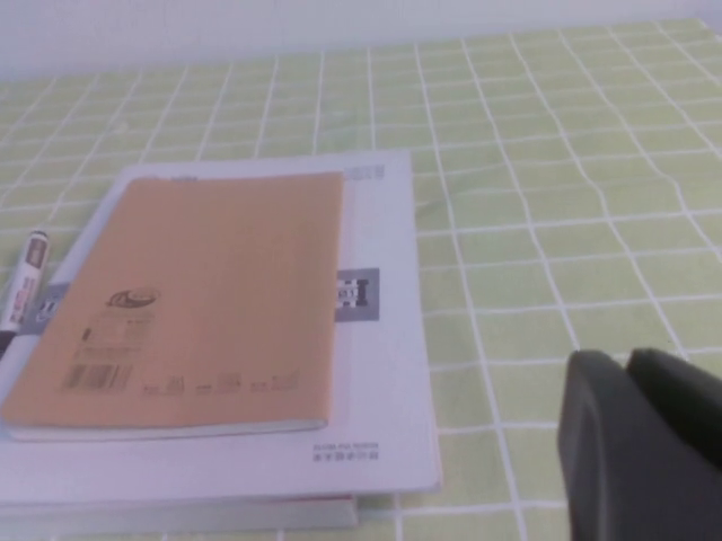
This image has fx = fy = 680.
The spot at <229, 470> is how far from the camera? That's 0.277 m.
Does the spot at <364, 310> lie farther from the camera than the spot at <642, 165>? no
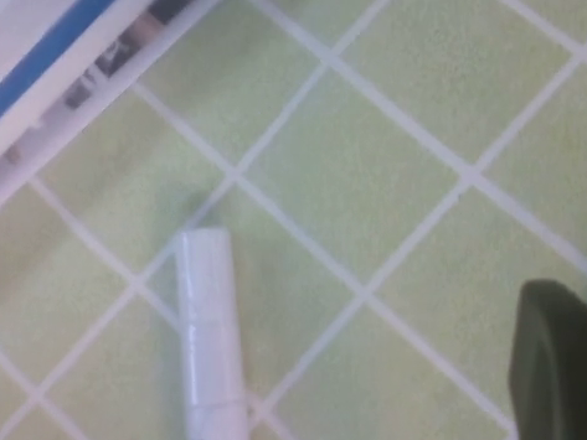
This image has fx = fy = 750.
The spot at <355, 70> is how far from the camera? That's 0.197 m.
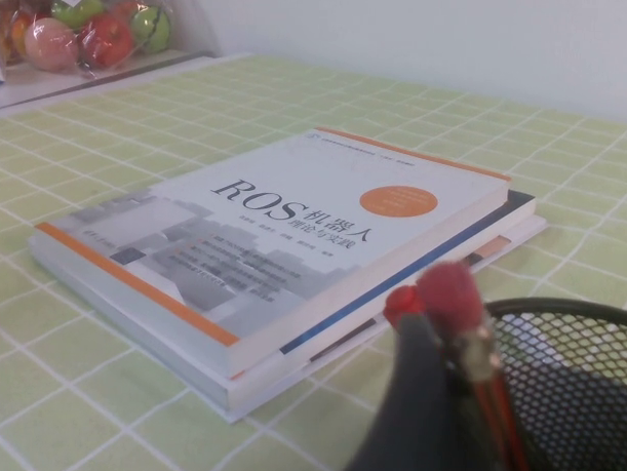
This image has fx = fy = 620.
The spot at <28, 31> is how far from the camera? That's 0.930 m.
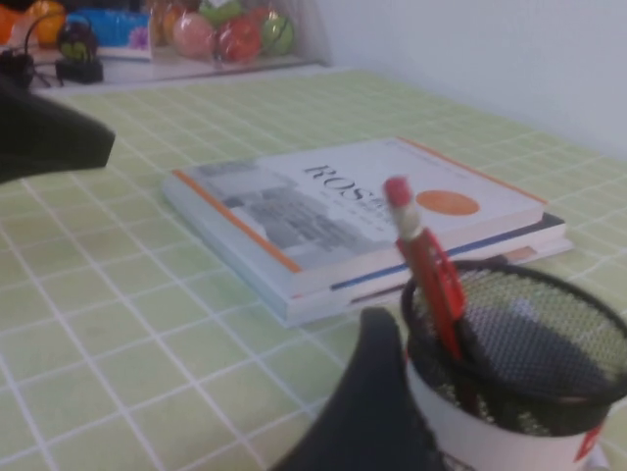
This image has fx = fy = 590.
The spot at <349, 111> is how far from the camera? That's 0.823 m.
